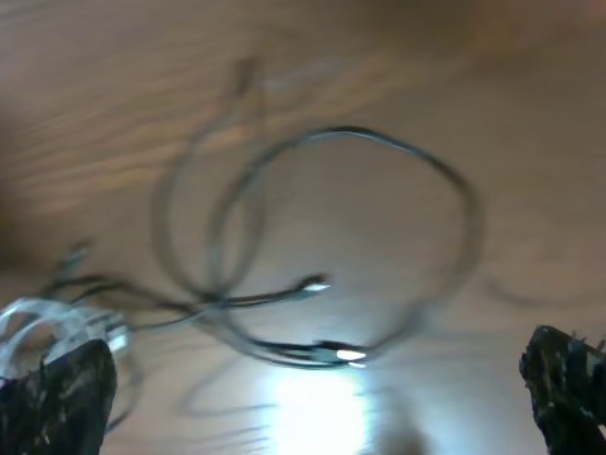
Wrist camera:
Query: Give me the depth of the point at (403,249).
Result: roughly 36.0 centimetres
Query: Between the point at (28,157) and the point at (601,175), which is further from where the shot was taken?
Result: the point at (28,157)
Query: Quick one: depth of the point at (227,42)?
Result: roughly 38.3 centimetres
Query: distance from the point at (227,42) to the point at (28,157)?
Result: roughly 23.9 centimetres
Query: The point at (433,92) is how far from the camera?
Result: roughly 35.3 centimetres
